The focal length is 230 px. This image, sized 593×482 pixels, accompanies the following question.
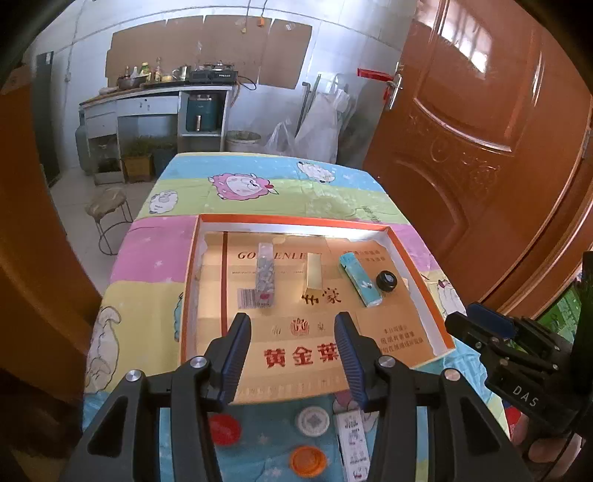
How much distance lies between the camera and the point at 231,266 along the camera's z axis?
270 millimetres

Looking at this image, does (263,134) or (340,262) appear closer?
(340,262)

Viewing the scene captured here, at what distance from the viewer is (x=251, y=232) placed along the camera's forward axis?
31.5 cm

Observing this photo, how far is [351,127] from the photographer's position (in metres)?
1.39

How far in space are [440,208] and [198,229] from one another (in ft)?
2.31

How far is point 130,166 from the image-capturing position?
4.284ft

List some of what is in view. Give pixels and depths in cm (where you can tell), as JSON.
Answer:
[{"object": "white patterned disc", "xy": [313, 421], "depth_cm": 16.1}, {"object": "small white carton", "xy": [354, 445], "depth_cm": 14.9}, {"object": "orange cap", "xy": [308, 461]}, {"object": "red disc", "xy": [224, 429], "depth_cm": 14.0}, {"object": "cartoon-sheep tablecloth", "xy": [237, 185], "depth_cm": 40.7}, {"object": "gold box", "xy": [314, 273], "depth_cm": 26.2}]

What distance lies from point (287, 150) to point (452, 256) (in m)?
1.02

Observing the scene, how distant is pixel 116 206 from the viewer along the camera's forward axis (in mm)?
836

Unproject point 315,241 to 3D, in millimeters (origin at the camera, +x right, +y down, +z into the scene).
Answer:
(31, -26, 335)

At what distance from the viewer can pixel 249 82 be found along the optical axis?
1.41m

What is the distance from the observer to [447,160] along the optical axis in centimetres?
56.1

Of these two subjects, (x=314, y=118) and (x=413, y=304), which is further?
(x=314, y=118)

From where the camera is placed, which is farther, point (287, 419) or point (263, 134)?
point (263, 134)

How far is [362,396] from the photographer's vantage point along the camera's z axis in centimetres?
6.7

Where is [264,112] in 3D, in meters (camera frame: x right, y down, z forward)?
(-0.257, -1.240, 1.625)

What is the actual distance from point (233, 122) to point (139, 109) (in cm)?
81.7

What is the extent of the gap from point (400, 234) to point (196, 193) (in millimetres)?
394
